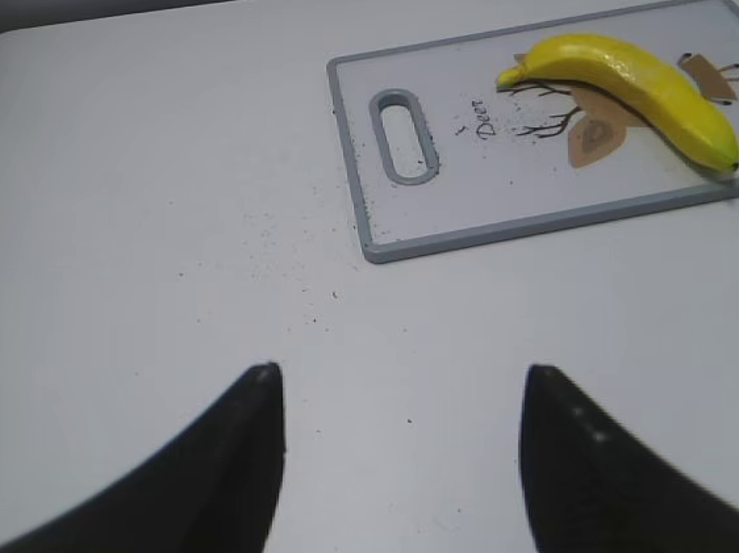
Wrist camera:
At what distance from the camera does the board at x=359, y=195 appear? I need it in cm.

46.2 centimeters

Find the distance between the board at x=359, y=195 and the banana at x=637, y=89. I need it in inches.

8.6 inches

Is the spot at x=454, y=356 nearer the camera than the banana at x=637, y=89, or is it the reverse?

The spot at x=454, y=356

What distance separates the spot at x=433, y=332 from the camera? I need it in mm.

394 millimeters

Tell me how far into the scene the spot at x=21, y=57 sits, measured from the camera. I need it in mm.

613 millimeters

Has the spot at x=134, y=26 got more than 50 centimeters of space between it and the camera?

Yes

